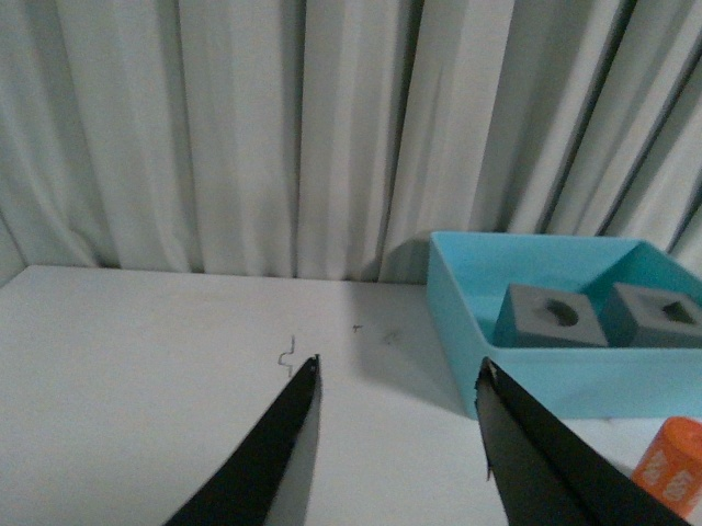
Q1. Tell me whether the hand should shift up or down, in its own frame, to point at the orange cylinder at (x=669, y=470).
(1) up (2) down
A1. 2

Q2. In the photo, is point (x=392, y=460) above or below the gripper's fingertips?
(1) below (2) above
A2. 1

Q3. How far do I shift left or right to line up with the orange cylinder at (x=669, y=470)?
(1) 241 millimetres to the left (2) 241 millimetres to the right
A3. 2

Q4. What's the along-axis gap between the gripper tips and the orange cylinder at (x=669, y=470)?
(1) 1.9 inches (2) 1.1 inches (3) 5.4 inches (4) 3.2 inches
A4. 3

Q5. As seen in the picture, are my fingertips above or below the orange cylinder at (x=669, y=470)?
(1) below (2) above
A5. 2

